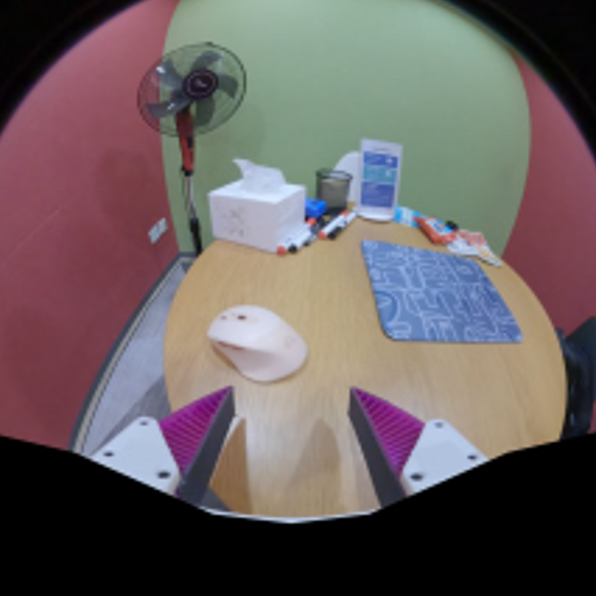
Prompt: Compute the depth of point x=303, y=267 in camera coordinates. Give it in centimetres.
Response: I'd say 38.9 cm.

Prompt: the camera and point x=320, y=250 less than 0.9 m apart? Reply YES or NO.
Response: YES

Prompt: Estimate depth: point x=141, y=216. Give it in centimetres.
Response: It's about 109.4 cm away.

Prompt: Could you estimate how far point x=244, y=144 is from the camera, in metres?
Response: Looks like 1.112 m.

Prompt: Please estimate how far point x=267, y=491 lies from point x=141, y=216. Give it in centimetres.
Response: roughly 140.0 cm

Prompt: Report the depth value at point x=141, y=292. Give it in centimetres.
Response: Around 120.8 cm.

